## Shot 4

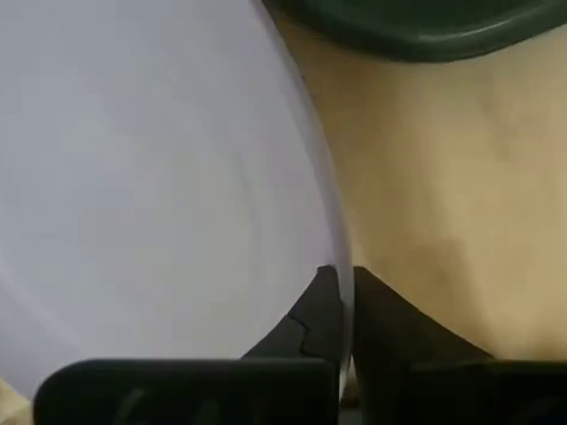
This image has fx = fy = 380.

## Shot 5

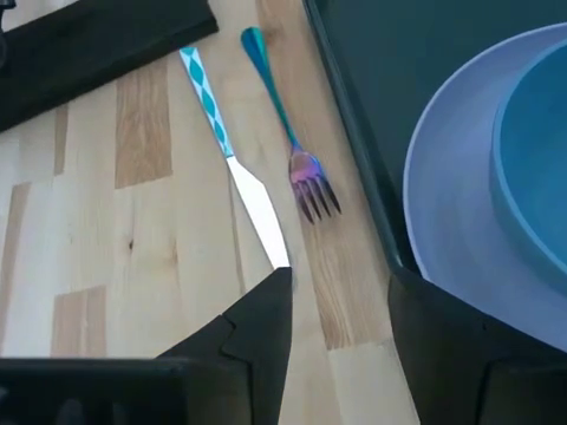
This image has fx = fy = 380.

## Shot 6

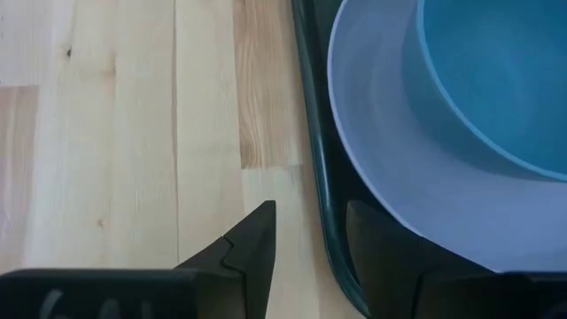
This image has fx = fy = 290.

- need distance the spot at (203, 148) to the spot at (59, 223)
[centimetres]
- 10.4 cm
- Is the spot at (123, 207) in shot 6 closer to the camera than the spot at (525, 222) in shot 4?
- no
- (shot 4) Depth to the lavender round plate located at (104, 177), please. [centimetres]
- 18.2 cm
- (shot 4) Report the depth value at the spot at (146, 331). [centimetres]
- 19.5 cm
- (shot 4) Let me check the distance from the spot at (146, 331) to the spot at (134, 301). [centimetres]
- 1.6 cm
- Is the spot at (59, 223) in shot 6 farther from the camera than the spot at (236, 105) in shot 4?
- yes
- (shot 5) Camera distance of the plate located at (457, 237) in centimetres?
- 22.8 cm
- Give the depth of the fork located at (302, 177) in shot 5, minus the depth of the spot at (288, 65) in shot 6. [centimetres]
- 5.2 cm
